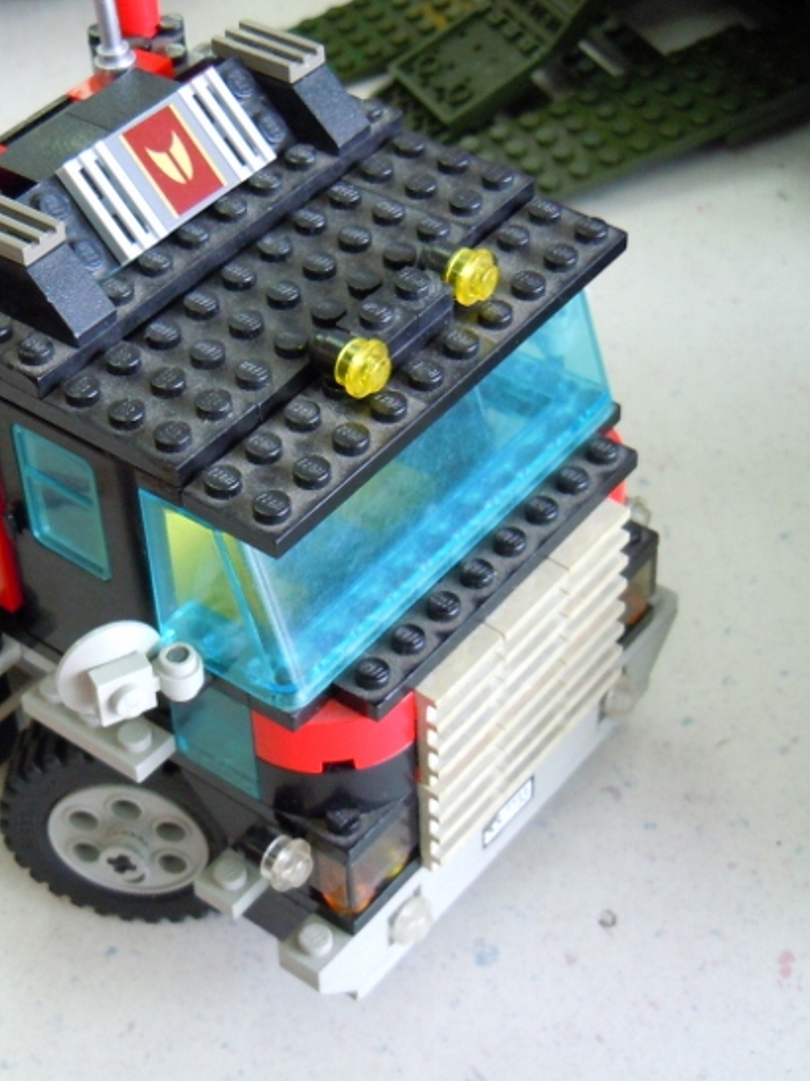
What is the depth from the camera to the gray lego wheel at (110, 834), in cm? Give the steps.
Opposite edges: (6, 770), (220, 847)
Actual size across the line of sight ≈ 3.6 cm
Apparent size = √((220 - 6)² + (847 - 770)²) = 227 px
Focal length ≈ 2050 px
Depth = focal length · actual size / apparent size = 2050 · 3.6 / 227 = 32.5 cm
